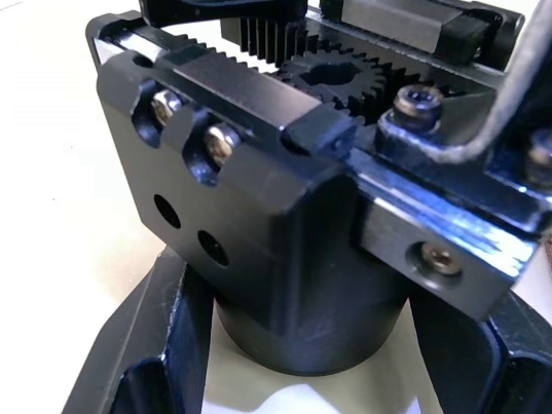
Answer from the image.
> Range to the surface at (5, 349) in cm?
It's about 8.8 centimetres away.
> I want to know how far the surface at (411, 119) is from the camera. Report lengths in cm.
Depth: 5.0 centimetres.
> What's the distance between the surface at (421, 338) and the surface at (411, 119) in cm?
4.7 centimetres or so.
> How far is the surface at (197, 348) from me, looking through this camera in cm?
Estimated at 7.0 centimetres.
